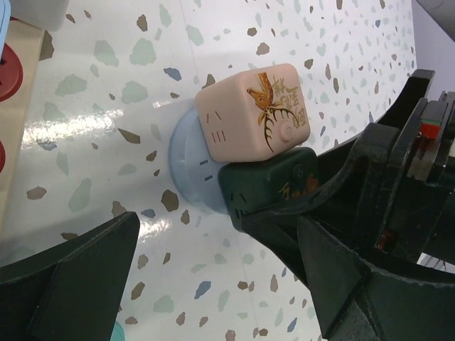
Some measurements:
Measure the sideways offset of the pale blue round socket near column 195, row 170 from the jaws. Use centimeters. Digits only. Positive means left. 2.0
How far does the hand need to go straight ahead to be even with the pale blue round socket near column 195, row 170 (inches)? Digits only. 2.6
